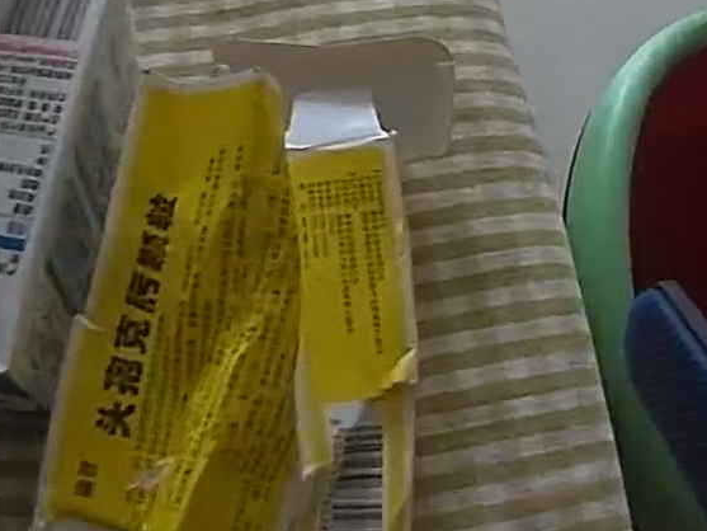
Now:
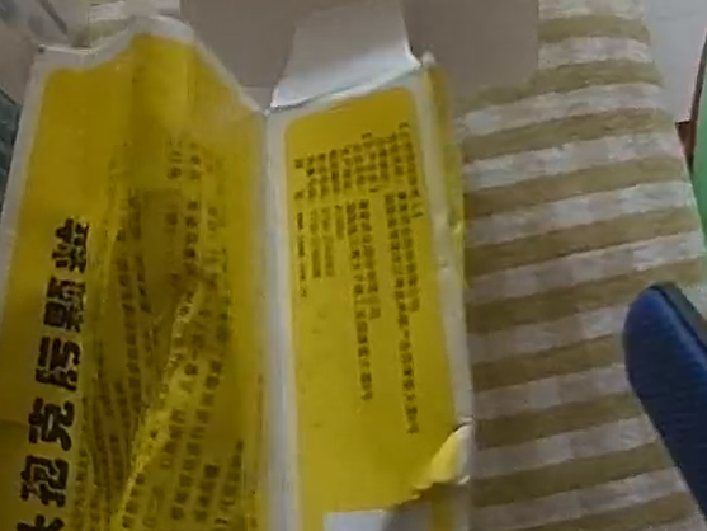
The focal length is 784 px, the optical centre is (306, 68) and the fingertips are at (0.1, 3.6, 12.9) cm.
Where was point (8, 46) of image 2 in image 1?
[115, 90]
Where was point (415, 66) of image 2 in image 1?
[385, 135]
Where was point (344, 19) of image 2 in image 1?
[331, 100]
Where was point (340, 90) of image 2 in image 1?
[332, 144]
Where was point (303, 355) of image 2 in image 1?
[307, 303]
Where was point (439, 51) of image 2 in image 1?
[398, 127]
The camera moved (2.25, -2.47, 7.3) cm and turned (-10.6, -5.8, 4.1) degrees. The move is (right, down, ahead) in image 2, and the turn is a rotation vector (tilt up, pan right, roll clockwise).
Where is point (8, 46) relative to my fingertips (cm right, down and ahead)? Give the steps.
Match in image 1: (115, 90)
Lens distortion: noticeable, but triangulation still works here
With the camera's turn undone = (115, 90) rotated by (10.6, 5.8, -4.1) degrees = (193, -44)
Shift in x = 193 - 8 = 185 px
Pixels from centre = 193 - 306 = -113 px
Depth = (focal length × move right - pixels from centre × move ahead) / shift = (784 × 2.25 - (-113) × 7.3) / 185 = (1764 - (-824.9)) / 185 = 2588.9 / 185 = 14.0 cm
Right of the camera ≈ -5.6 cm
Down from the camera ≈ -0.4 cm
From the fingertips = (right, down, depth) - fingertips = (-5.6, -0.4, 14.0) - (0.1, 3.6, 12.9) = (-5.7, -4.0, 1.1) cm
Between the fingers? no
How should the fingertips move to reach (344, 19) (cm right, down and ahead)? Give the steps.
Match in image 1: (331, 100)
Lens distortion: small
With the camera's turn undone = (331, 100) rotated by (10.6, 5.8, -4.1) degrees = (409, -51)
Shift in y = -51 - 19 = -70 px
Pixels from centre = -51 - 68 = -119 px
Depth = (focal length × move down - pixels from centre × move ahead) / shift = (784 × (-2.47) - (-119) × 7.3) / (-70) = (-1936.48 - (-868.7)) / (-70) = -1067.78 / (-70) = 15.3 cm
Right of the camera = (x - centre x) × depth / focal length = (344 - 306) × 15.3 / 784 = 0.7 cm
Down from the camera = (y - centre y) × depth / focal length = (19 - 68) × 15.3 / 784 = -1.0 cm
From the fingertips = (right, down, depth) - fingertips = (0.7, -1.0, 15.3) - (0.1, 3.6, 12.9) = (0.6, -4.6, 2.4) cm
Between the fingers? no
